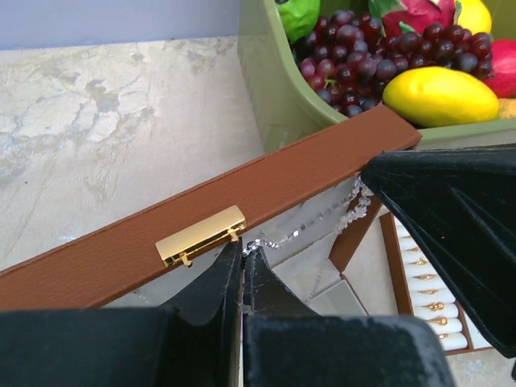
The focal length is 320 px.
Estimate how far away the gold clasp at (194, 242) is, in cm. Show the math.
True size ≈ 3.4 cm
Endpoints: (161, 260), (244, 218)
Size in pixels = √((244 - 161)² + (260 - 218)²) = 93 px
Distance from the camera = focal length · true size / size in pixels = 320 · 3.4 / 93 = 11.7 cm
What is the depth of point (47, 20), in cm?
34.5
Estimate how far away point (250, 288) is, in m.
0.089
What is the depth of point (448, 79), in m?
0.287
